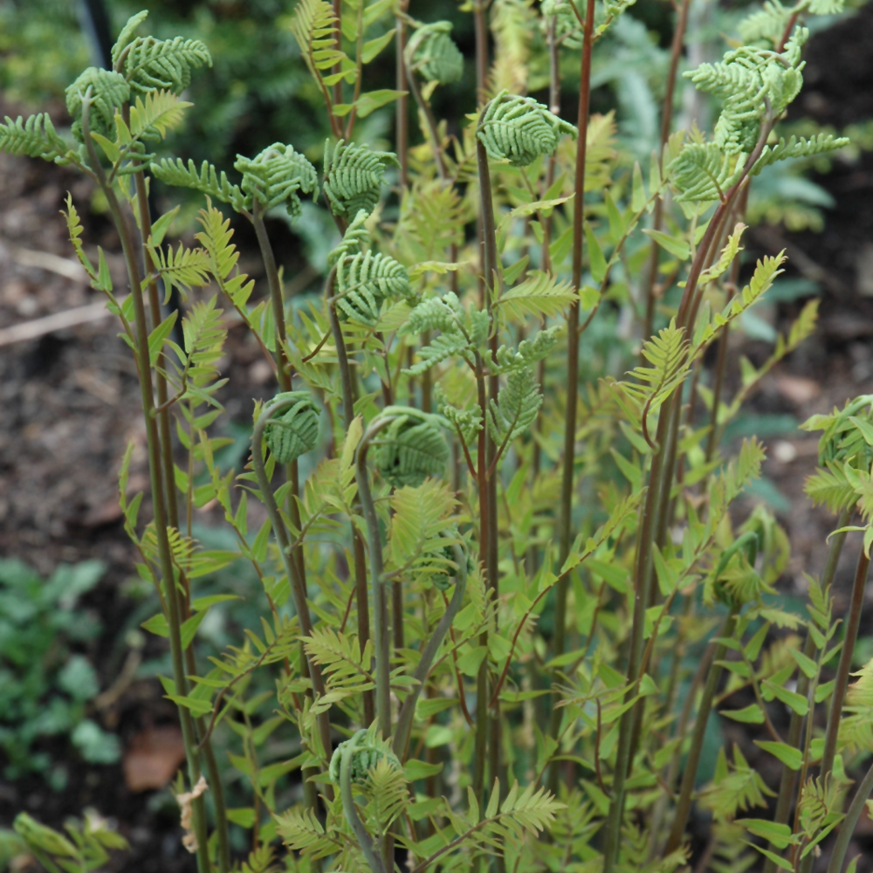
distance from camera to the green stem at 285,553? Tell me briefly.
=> From where the picture was taken, the green stem at 285,553 is about 83.2 cm away.
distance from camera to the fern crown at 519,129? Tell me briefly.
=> From where the picture was taken, the fern crown at 519,129 is about 76.2 cm away.
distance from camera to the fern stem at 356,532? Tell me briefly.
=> From where the picture was taken, the fern stem at 356,532 is about 87.5 cm away.
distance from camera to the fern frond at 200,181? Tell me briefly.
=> From where the picture was taken, the fern frond at 200,181 is about 78.6 cm away.
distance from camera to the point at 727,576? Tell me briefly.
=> From where the picture was taken, the point at 727,576 is about 93.9 cm away.
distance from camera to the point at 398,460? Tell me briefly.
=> From where the picture was taken, the point at 398,460 is about 72.4 cm away.
